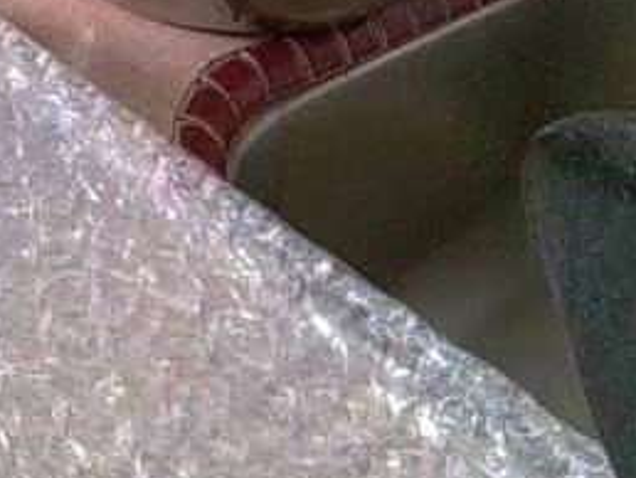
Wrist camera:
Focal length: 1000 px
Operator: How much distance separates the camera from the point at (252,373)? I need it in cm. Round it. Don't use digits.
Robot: eighteen centimetres
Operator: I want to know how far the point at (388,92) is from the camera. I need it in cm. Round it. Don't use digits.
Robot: thirty-five centimetres
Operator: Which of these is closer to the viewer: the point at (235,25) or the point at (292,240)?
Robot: the point at (292,240)
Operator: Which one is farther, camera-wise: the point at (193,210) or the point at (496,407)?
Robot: the point at (193,210)
